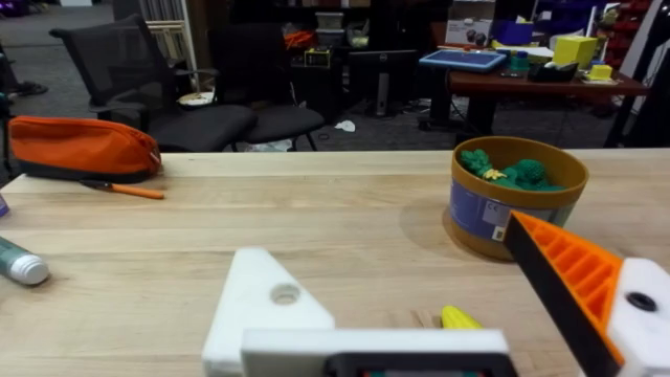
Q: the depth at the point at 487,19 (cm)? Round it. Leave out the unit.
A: 196
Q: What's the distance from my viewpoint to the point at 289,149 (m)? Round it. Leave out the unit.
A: 2.73
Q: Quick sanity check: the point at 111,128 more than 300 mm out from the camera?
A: Yes
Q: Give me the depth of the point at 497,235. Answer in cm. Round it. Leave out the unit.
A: 40
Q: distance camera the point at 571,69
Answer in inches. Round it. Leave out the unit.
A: 54
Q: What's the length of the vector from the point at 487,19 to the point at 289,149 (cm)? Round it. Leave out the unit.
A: 147
